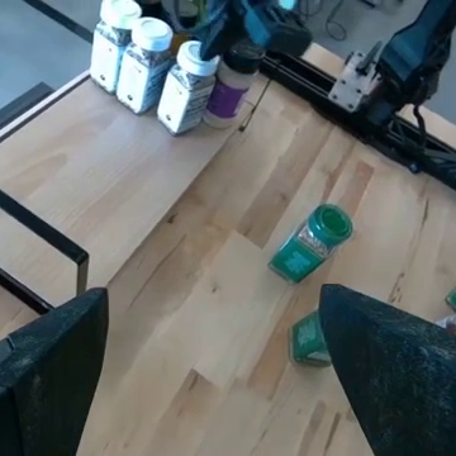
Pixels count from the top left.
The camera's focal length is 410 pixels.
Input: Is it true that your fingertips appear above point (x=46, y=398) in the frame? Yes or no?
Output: Yes.
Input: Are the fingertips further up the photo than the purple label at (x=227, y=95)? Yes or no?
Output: No.
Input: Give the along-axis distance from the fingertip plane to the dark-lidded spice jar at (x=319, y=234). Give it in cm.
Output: 30.2 centimetres more.
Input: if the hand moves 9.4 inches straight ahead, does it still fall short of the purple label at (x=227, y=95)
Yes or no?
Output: yes
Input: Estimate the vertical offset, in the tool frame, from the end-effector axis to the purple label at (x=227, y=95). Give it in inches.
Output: It's 1.6 inches up in the gripper's frame.
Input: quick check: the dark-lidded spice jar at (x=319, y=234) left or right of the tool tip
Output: Right for the dark-lidded spice jar at (x=319, y=234).
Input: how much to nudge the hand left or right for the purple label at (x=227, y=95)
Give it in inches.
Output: Around 2.2 inches right.
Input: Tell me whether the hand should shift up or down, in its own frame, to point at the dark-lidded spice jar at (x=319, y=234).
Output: Go down.
